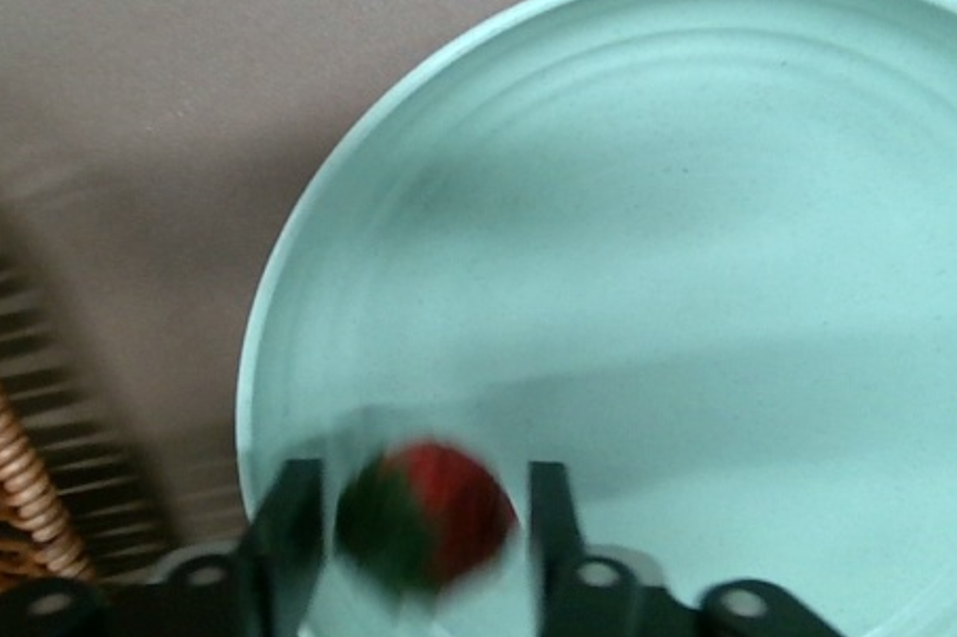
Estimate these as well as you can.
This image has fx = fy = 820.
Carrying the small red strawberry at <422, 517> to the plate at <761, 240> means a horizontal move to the right in the frame.
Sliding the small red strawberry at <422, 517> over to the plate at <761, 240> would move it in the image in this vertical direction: up.
